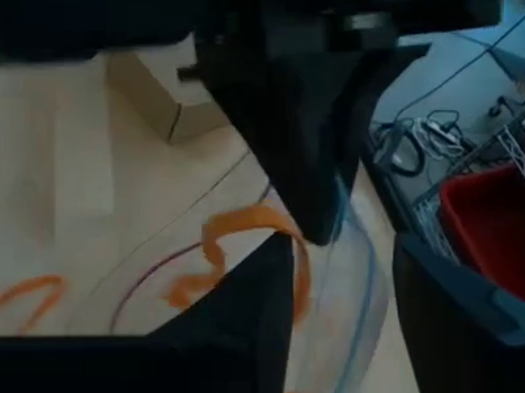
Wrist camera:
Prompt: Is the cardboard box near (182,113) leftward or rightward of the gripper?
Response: left

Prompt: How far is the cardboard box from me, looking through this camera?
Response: 38.3 centimetres

